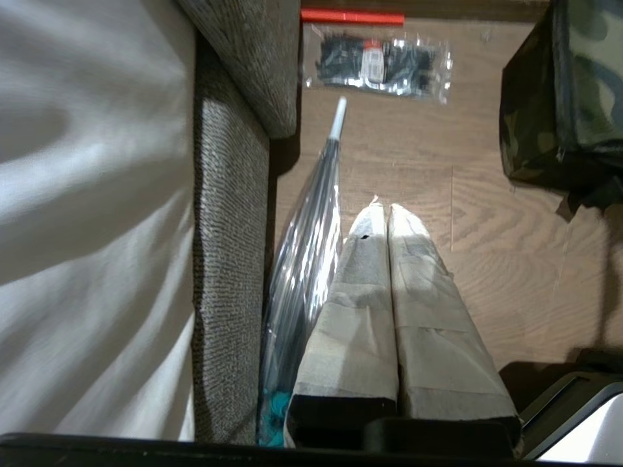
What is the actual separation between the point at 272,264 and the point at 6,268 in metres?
0.50

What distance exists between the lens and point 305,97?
678 mm

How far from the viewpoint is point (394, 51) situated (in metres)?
0.66

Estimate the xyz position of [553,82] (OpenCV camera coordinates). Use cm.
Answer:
(28.5, -17.8, 47.6)

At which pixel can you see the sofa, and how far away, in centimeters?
(232, 213), 37.6 centimeters

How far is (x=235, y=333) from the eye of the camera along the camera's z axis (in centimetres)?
40.2

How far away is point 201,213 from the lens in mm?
331

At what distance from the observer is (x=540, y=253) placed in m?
0.61

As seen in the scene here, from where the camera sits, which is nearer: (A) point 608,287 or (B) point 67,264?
(B) point 67,264

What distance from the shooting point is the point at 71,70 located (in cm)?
18.1

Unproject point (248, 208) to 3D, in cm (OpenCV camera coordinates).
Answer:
(-6.5, -2.5, 44.1)

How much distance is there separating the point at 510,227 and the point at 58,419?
1.984 ft

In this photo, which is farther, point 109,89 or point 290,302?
point 290,302

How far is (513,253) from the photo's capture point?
24.05 inches

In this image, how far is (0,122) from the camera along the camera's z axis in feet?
0.48

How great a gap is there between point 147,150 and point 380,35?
53.8cm

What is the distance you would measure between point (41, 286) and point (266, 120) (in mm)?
333

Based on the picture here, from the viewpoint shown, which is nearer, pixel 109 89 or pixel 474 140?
pixel 109 89
